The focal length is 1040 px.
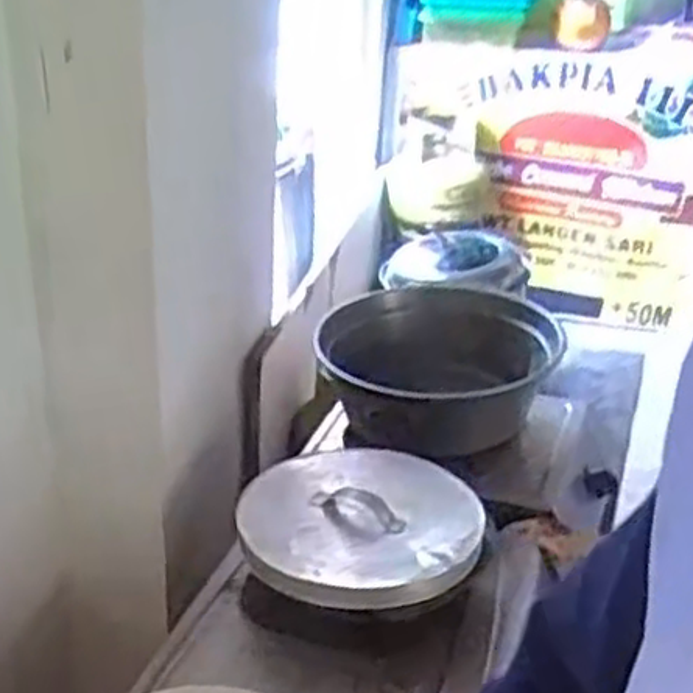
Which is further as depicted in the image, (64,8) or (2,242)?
(2,242)

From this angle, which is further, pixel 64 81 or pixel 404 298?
pixel 404 298

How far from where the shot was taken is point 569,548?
1.173 m

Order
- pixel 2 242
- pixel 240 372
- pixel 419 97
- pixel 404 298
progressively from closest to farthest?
pixel 2 242 < pixel 404 298 < pixel 240 372 < pixel 419 97

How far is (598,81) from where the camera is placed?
2.431 meters

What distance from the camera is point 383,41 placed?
2433 millimetres

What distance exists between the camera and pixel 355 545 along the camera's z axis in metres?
1.015

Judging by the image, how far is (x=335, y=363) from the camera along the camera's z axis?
49.42 inches

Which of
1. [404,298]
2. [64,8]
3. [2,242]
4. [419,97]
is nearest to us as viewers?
[64,8]

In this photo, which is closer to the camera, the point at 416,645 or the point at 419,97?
the point at 416,645

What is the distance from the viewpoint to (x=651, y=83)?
2.421 m

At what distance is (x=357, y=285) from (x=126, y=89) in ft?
3.615

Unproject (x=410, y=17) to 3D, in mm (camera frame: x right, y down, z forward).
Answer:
(131, -714, 2456)

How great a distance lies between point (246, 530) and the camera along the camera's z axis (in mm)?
1037

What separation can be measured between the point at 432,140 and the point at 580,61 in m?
0.351

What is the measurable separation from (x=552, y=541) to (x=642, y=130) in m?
1.510

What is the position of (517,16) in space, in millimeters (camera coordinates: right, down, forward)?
(370, -720, 2497)

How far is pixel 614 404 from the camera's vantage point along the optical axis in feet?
5.246

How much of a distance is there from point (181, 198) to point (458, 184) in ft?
4.540

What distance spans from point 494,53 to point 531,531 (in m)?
1.571

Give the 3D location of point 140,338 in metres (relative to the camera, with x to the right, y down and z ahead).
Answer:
(-0.281, -0.009, 1.404)

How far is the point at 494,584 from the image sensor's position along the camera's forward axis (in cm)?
103.0

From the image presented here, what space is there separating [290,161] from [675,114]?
2.752ft
